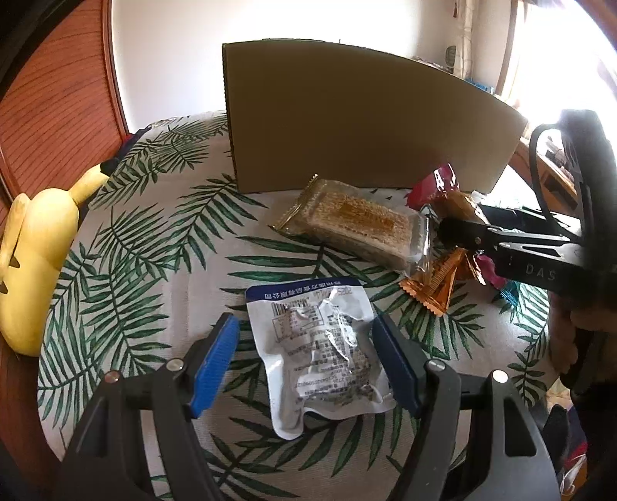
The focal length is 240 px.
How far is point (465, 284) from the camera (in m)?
0.15
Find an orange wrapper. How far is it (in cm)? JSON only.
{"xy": [436, 285], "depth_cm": 12.9}
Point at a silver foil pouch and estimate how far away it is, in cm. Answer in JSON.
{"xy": [320, 355], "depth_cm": 10.2}
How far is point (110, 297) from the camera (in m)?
0.12
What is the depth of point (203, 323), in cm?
12.0
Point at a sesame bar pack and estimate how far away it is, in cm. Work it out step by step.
Location: (359, 227)
Endpoints: (296, 202), (426, 245)
Span in the image = sqrt((426 - 296)**2 + (245 - 202)**2) = 137 px
Physical span ~ 9.3 cm
Depth = focal length * physical span / span in the image = 240 * 9.3 / 137 = 16.3 cm
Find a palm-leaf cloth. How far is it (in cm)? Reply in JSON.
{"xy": [154, 231], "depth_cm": 15.8}
